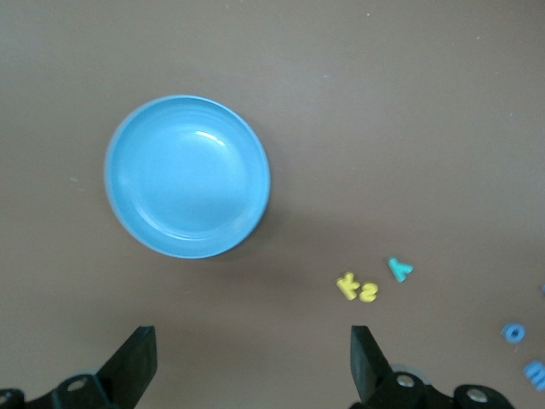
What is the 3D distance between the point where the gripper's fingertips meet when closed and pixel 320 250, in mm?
283

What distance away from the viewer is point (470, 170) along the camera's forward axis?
1.372 ft

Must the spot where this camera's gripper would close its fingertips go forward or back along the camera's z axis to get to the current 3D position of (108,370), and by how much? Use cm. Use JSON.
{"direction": "back", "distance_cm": 5.0}

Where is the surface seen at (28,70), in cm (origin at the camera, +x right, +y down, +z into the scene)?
(-30.3, -16.9, 40.2)

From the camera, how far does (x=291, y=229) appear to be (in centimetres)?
43.4

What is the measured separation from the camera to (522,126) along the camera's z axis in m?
0.41

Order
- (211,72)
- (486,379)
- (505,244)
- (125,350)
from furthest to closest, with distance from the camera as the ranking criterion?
(486,379) > (505,244) > (211,72) > (125,350)

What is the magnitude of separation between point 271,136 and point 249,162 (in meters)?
0.04

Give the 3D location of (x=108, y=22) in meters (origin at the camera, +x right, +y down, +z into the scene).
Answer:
(-0.199, -0.222, 0.391)

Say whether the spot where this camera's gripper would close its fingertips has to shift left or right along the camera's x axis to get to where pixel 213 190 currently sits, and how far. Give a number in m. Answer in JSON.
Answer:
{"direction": "left", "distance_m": 0.068}

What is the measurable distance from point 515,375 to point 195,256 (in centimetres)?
48.1

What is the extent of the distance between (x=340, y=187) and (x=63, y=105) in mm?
363

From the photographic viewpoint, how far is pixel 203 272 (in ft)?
1.46

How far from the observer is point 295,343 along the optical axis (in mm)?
462

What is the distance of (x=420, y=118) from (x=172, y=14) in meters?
0.33

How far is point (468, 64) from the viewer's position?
1.300ft

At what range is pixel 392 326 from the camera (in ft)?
1.50

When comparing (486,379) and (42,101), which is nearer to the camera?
(42,101)

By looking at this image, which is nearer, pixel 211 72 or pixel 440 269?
pixel 211 72

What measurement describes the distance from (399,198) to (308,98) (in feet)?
0.56

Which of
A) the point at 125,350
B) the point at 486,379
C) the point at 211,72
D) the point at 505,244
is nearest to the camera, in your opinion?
the point at 125,350

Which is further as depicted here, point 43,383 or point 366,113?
point 43,383

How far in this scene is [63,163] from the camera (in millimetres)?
421

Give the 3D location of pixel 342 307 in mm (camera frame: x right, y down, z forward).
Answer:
(93, 136, 453)

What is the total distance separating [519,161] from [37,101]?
612 mm

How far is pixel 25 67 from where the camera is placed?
1.316 ft

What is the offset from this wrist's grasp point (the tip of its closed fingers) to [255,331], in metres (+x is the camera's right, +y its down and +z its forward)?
(-0.018, 0.110, 0.295)
